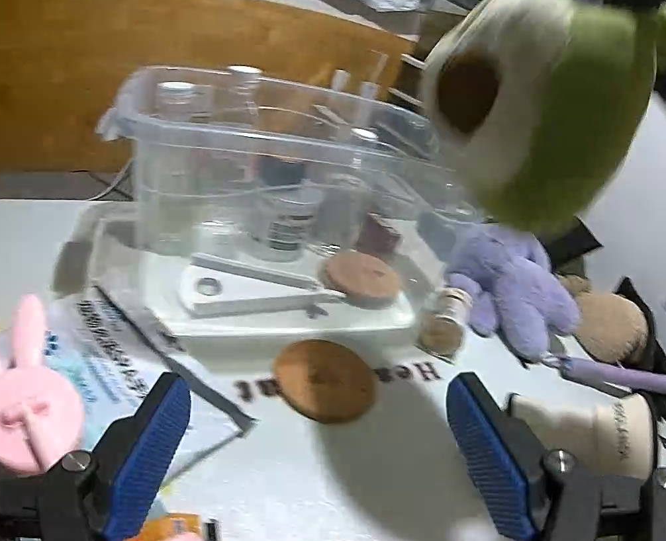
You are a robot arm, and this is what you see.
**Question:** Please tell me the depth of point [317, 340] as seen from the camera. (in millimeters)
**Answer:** 409 millimeters

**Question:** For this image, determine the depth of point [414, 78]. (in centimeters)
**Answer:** 86.1 centimeters

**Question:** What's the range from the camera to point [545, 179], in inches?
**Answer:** 6.8 inches

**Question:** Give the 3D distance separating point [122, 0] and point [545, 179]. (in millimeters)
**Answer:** 1081 millimeters

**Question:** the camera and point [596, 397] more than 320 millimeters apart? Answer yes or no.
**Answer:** yes

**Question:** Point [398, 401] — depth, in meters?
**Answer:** 0.378 meters

